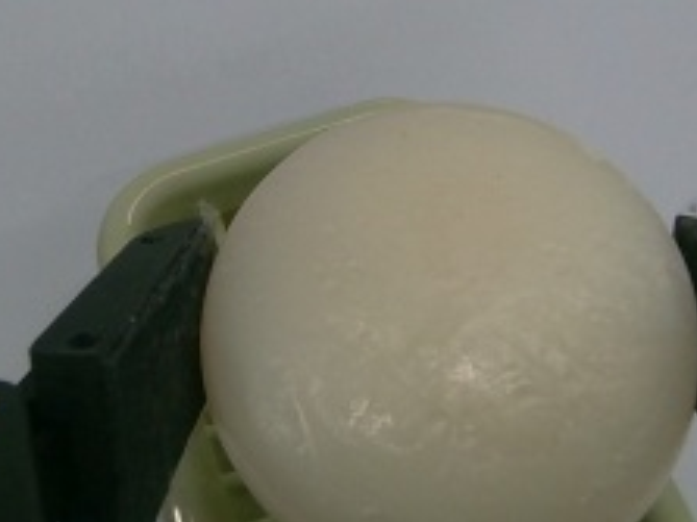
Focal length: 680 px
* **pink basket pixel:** pink basket not visible
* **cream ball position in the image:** (451, 348)
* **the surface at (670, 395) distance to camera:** 3 inches
